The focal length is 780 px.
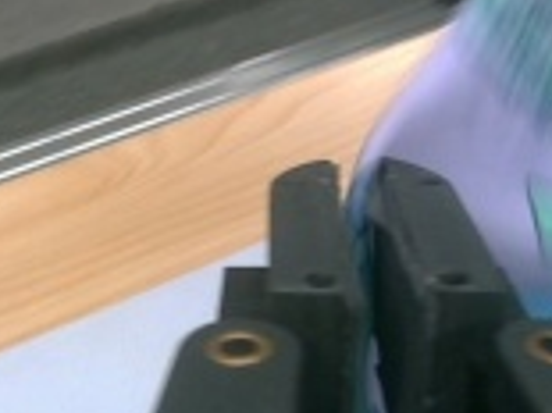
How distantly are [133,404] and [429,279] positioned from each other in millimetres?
202

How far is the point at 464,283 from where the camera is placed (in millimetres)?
80

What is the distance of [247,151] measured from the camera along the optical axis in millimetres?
359

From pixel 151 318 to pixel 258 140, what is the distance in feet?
0.374

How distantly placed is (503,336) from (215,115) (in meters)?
0.311

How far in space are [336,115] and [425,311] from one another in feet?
0.984

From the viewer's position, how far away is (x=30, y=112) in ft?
4.000

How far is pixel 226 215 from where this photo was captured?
1.099 feet

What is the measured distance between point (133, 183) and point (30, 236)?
0.165ft

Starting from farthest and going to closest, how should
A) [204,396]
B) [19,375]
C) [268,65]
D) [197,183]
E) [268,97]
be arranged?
[268,65]
[268,97]
[197,183]
[19,375]
[204,396]

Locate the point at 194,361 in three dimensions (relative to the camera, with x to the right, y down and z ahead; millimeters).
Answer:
(-7, 14, 69)

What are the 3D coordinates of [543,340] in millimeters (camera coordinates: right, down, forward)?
(25, 12, 73)

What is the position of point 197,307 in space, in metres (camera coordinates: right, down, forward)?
(-0.029, 0.037, 0.283)

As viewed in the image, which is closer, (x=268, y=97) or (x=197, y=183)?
(x=197, y=183)

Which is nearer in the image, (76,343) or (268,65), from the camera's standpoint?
(76,343)

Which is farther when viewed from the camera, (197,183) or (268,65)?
(268,65)

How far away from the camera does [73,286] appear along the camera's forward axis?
314mm

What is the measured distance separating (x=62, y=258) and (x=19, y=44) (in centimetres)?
109.4

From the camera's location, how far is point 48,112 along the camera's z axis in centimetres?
121.9

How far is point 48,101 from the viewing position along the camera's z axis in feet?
4.045

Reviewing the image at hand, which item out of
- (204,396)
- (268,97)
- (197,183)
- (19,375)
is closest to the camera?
(204,396)

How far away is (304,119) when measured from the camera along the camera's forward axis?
1.220ft

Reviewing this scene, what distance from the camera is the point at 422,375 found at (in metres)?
0.078
